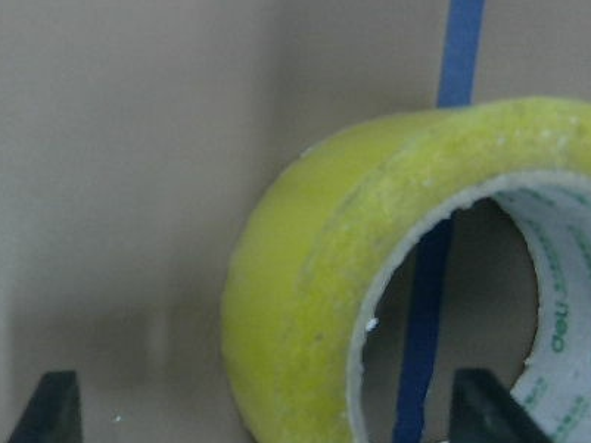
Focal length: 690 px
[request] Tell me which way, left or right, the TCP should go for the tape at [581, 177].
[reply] From what I can see, right.
